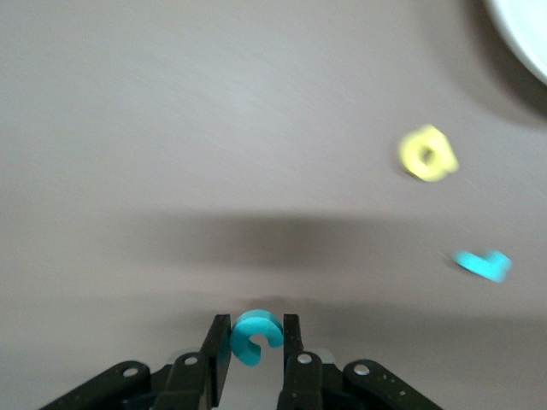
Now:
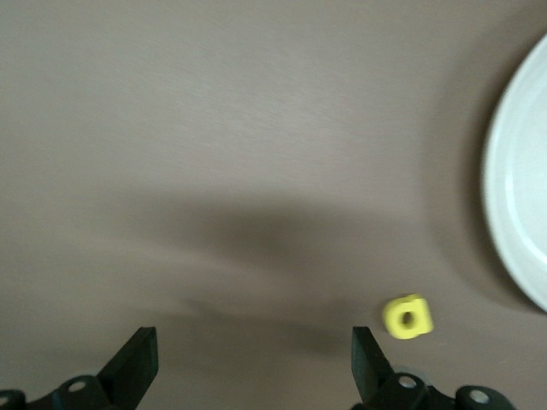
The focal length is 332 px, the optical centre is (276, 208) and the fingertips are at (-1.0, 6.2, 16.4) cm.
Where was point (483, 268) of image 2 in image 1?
[499, 86]
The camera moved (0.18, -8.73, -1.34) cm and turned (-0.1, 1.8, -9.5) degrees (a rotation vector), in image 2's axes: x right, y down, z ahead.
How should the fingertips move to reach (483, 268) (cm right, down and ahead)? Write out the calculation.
Match in image 1: (499, 86)
Lens distortion: small
With the camera's turn undone = (499, 86) rotated by (0.1, -1.8, 9.5) degrees = (501, 125)
Shift in y = 125 - 268 = -143 px
Pixels from centre = 125 - 208 = -83 px
Depth = (focal length * move down - pixels from centre * move ahead) / shift = (332 * (-8.73) - (-83) * (-1.34)) / (-143) = (-2898.36 - 111.22) / (-143) = -3009.58 / (-143) = 21.0 cm
Right of the camera = (x - centre x) * depth / focal length = (483 - 276) * 21.0 / 332 = 13.1 cm
Down from the camera = (y - centre y) * depth / focal length = (268 - 208) * 21.0 / 332 = 3.8 cm
Offset = (right, down, depth) - fingertips = (13.1, 3.8, 21.0) - (-1.0, 6.2, 16.4) = (14.1, -2.4, 4.6) cm
Would closing now pinch that exact spot? no
